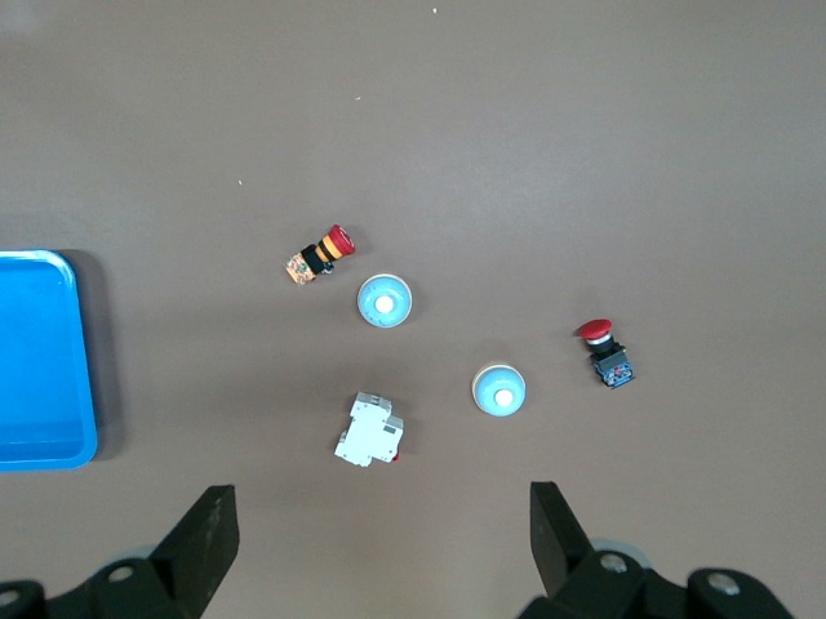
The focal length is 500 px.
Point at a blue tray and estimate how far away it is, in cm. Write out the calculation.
Pixel: (47, 415)
Endpoints: (48, 252), (48, 468)
Size in the image = 468 - 252 = 216 px
Physical size ≈ 26.1 cm
Depth = focal length · physical size / size in the image = 500 · 26.1 / 216 = 60.4 cm
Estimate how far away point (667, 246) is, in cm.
59.1
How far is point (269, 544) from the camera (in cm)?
64.6
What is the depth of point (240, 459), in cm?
62.9
